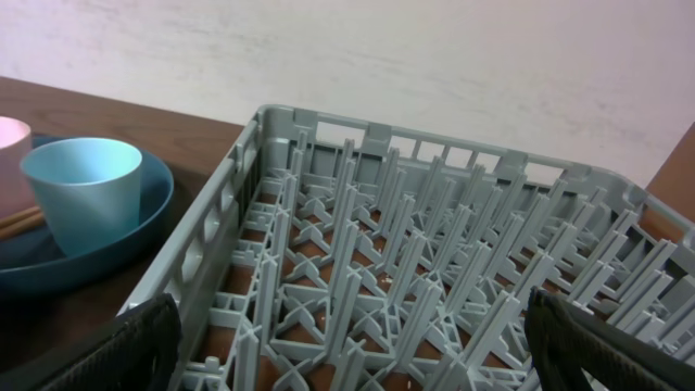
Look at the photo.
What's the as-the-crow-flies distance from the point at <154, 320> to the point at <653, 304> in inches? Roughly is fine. 19
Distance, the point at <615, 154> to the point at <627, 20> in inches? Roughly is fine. 9
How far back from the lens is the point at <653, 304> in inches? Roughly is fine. 15
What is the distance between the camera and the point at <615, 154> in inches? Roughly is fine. 24
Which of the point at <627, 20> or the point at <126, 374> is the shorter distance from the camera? point at <126, 374>
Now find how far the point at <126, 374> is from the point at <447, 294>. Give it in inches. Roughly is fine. 12
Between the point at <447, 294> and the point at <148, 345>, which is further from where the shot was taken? point at <447, 294>
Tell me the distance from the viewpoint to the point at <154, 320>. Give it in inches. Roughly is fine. 3
